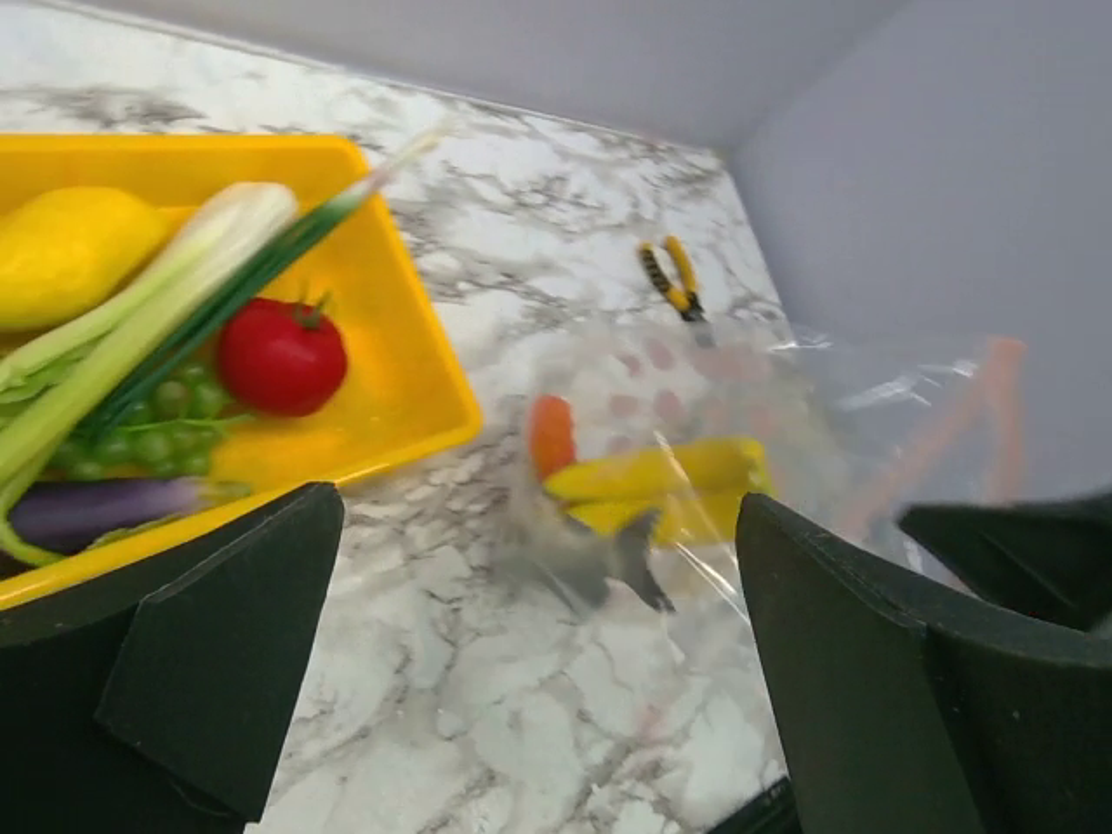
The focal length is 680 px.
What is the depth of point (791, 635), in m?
0.112
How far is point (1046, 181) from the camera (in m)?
0.685
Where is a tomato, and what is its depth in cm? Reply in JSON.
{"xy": [280, 348], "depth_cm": 40.8}
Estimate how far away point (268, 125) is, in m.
0.540
